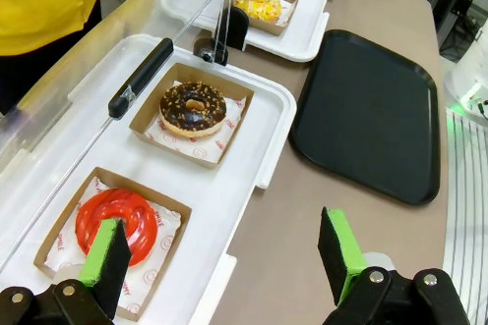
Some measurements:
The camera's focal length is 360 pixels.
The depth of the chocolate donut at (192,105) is 19.6 inches.
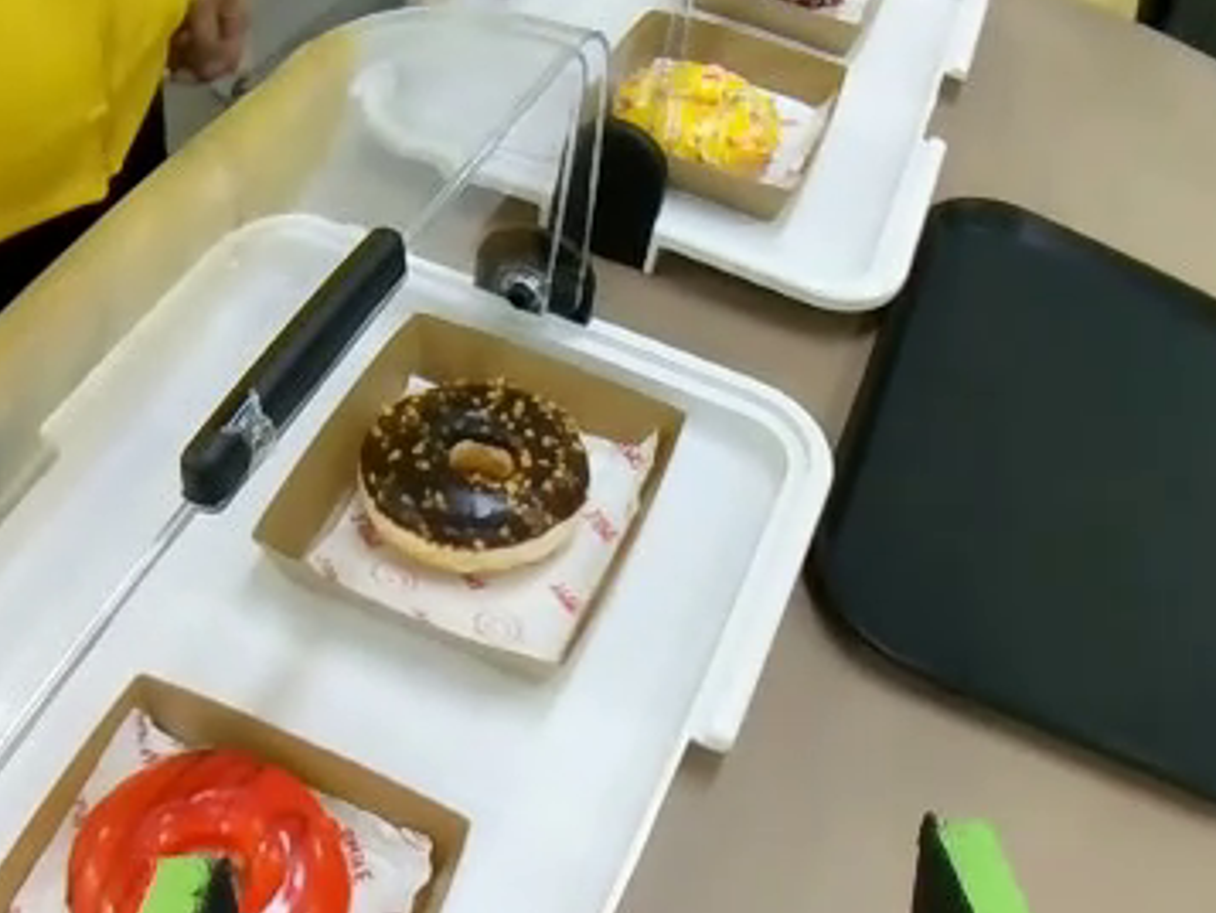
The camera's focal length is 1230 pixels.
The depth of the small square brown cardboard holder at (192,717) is 16.4 inches.
